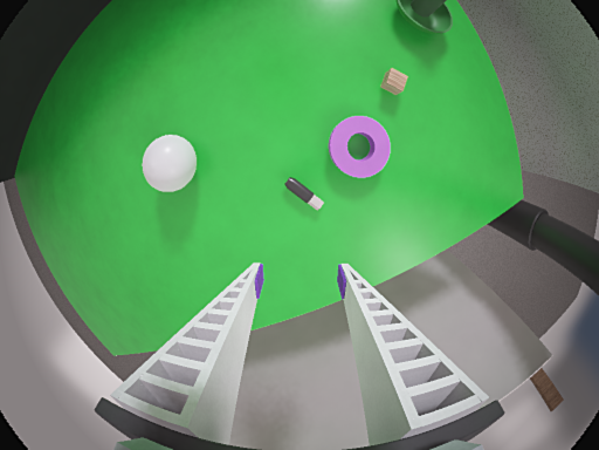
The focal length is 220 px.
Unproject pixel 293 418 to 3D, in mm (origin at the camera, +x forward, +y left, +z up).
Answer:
(426, 17, -520)

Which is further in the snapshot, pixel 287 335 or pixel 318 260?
pixel 287 335

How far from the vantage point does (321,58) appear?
20.4 centimetres

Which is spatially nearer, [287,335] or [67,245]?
[67,245]

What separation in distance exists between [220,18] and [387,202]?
1.087 feet

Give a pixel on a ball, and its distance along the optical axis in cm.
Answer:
(169, 163), 19.0 cm

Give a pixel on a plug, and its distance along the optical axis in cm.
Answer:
(303, 192), 24.6 cm

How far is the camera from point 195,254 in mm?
293

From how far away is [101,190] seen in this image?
0.260 meters

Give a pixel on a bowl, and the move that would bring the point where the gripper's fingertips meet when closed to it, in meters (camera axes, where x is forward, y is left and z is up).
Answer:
(429,20), offset (0.045, -0.178, 0.306)

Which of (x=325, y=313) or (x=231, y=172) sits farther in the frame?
(x=325, y=313)

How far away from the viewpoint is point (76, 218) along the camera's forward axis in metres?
0.279

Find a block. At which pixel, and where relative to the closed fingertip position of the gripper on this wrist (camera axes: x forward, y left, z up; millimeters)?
[393,81], offset (70, -104, 187)

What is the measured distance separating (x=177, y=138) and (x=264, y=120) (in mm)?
102

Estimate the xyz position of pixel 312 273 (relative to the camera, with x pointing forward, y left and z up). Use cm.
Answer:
(29.7, -1.9, -6.7)

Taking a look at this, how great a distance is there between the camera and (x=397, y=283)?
2.403 ft

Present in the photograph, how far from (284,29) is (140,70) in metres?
0.211

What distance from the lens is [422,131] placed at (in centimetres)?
22.9

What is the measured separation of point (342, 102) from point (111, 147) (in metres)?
0.343

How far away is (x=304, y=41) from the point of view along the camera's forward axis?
0.644 ft

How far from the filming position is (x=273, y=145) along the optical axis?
0.794 ft
